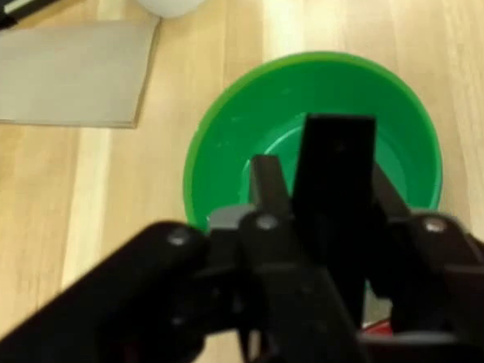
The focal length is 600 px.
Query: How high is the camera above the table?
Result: 0.310 meters
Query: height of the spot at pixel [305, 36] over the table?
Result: 0.000 meters
